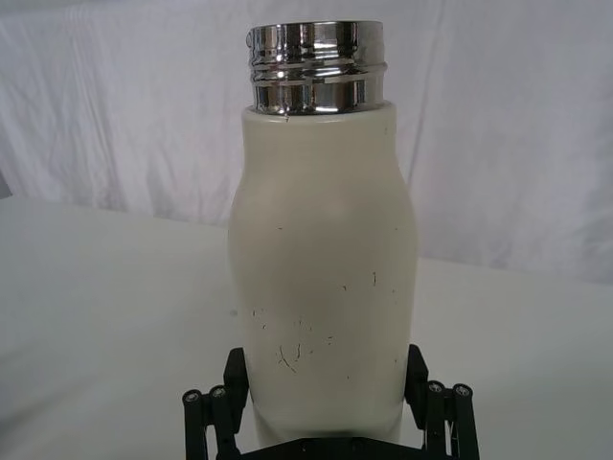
- Determine whether the thermos at (322, 287) is positioned at a distance of less than 5 cm from the camera.
- no
- I'd like to know the distance between the point at (215, 53) and the thermos at (322, 287).
- 48.3 cm
- Which has the larger depth value, the point at (542, 254) or the point at (165, 41)?
- the point at (165, 41)
- What's the depth to the point at (597, 211)?
- 41.2 cm
- Depth of the point at (16, 69) from the viewer?
- 65.7 cm
- How far away from the viewer does the point at (315, 356) sit?
- 12.8 cm
- Please report the distance between the lens and the point at (163, 243).
- 52.7 cm
- What distance is the point at (215, 53) from the camera at?
- 50.2 cm
